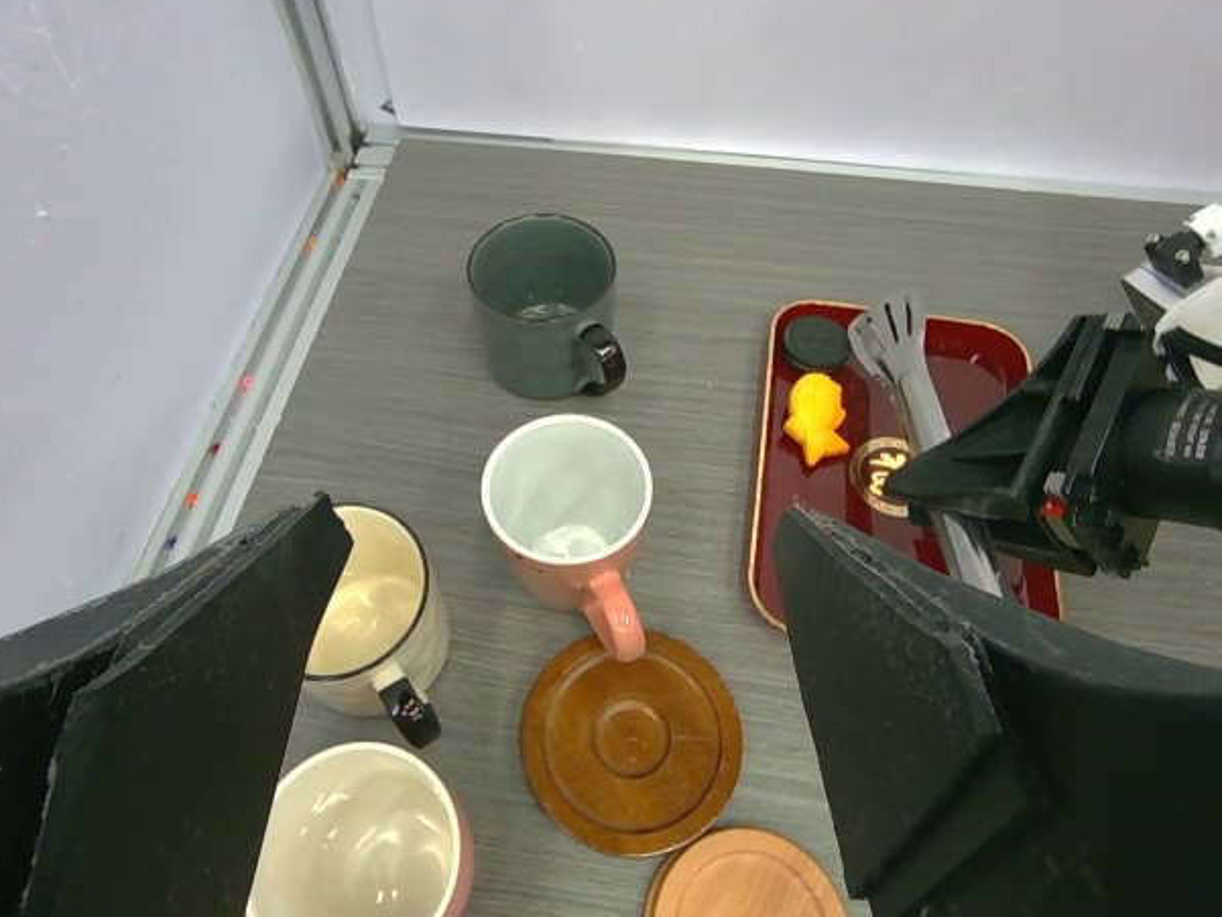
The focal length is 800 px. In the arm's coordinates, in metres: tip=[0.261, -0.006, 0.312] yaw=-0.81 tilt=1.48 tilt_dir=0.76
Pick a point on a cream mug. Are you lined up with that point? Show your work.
Cream mug: at (383, 667)
Going straight down, the gripper lands at: (582, 802)
Offset right in the image ≈ -0.087 m
Offset up in the image ≈ 0.046 m
Image right, in the arm's axes = (cos(yaw), sin(yaw)) = (cos(-0.81), sin(-0.81)) = (0.689, -0.724)
Image up, in the arm's axes = (-sin(yaw), cos(yaw)) = (0.724, 0.689)
Move = offset right · image right + offset up · image up = -0.087 · (0.689, -0.724) + 0.046 · (0.724, 0.689) = (-0.027, 0.095) m
New position = tip + move = (0.261, -0.006) + (-0.027, 0.095) = (0.234, 0.089) m
Length of the move = √((-0.027)² + 0.095²) = 0.099 m
Lined up (within 0.02 m)? 0.099 ≥ 0.02, so no
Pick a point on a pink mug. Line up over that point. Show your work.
Pink mug: at (564, 480)
Going straight down, the gripper lands at: (582, 802)
Offset right in the image ≈ -0.007 m
Offset up in the image ≈ 0.155 m
Image right, in the arm's axes = (cos(yaw), sin(yaw)) = (cos(-0.81), sin(-0.81)) = (0.689, -0.724)
Image up, in the arm's axes = (-sin(yaw), cos(yaw)) = (0.724, 0.689)
Move = offset right · image right + offset up · image up = -0.007 · (0.689, -0.724) + 0.155 · (0.724, 0.689) = (0.107, 0.112) m
New position = tip + move = (0.261, -0.006) + (0.107, 0.112) = (0.368, 0.106) m
Length of the move = √(0.107² + 0.112²) = 0.155 m
Lined up before moving (within 0.02 m)? 0.155 ≥ 0.02, so no
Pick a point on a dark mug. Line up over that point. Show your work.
Dark mug: at (541, 271)
Going straight down, the gripper lands at: (582, 802)
Offset right in the image ≈ -0.021 m
Offset up in the image ≈ 0.318 m
Image right, in the arm's axes = (cos(yaw), sin(yaw)) = (cos(-0.81), sin(-0.81)) = (0.689, -0.724)
Image up, in the arm's axes = (-sin(yaw), cos(yaw)) = (0.724, 0.689)
Move = offset right · image right + offset up · image up = -0.021 · (0.689, -0.724) + 0.318 · (0.724, 0.689) = (0.216, 0.234) m
New position = tip + move = (0.261, -0.006) + (0.216, 0.234) = (0.477, 0.228) m
Length of the move = √(0.216² + 0.234²) = 0.318 m
Lined up before moving (within 0.02 m)? 0.318 ≥ 0.02, so no
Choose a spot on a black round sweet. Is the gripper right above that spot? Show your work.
Black round sweet: at (818, 346)
Going straight down, the gripper lands at: (582, 802)
Offset right in the image ≈ 0.162 m
Offset up in the image ≈ 0.277 m
Image right, in the arm's axes = (cos(yaw), sin(yaw)) = (cos(-0.81), sin(-0.81)) = (0.689, -0.724)
Image up, in the arm's axes = (-sin(yaw), cos(yaw)) = (0.724, 0.689)
Move = offset right · image right + offset up · image up = 0.162 · (0.689, -0.724) + 0.277 · (0.724, 0.689) = (0.312, 0.074) m
New position = tip + move = (0.261, -0.006) + (0.312, 0.074) = (0.573, 0.068) m
Length of the move = √(0.312² + 0.074²) = 0.321 m
Lined up (within 0.02 m)? 0.321 ≥ 0.02, so no
